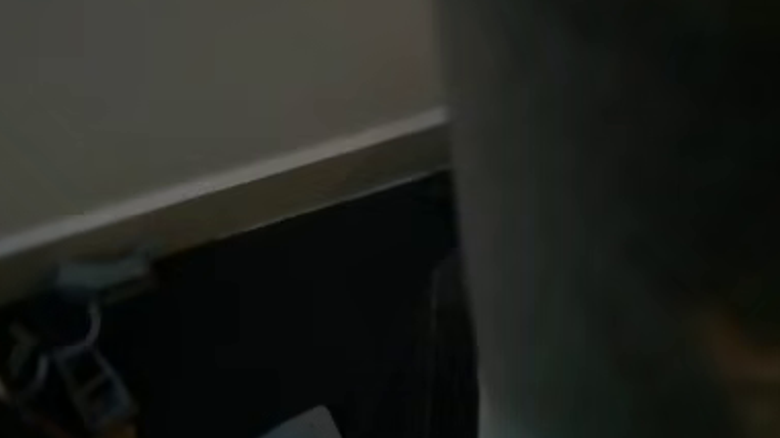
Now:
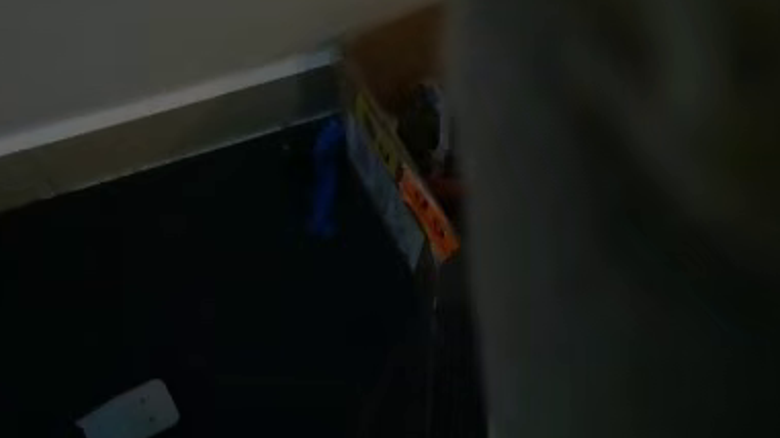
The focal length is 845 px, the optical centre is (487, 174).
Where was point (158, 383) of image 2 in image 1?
[323, 409]
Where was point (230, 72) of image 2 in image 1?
[386, 121]
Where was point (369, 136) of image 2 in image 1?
hidden
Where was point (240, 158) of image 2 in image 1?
[392, 200]
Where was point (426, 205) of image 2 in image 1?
hidden
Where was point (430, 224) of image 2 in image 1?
hidden
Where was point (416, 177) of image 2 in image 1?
hidden
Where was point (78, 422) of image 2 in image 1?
out of view
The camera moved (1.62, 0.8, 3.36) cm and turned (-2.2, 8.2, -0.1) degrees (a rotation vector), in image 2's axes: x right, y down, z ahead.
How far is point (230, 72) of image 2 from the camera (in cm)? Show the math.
Same point in image 1: (386, 121)
Lens distortion: small
Corrected for the turn = (386, 121) rotated by (2.2, -8.2, 0.1) degrees = (260, 86)
Parallax in x = 260 - 230 = 30 px
Pixels from centre = 260 - 487 = -227 px
Depth = (focal length * move right - pixels from centre * move ahead) / parallax = (845 * 1.62 - (-227) * 3.36) / 30 = (1368.9 - (-762.72)) / 30 = 2131.62 / 30 = 71.1 cm
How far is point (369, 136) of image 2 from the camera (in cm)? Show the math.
Same point in image 1: hidden, so can't triangulate
Depth ≈ 68.1 cm
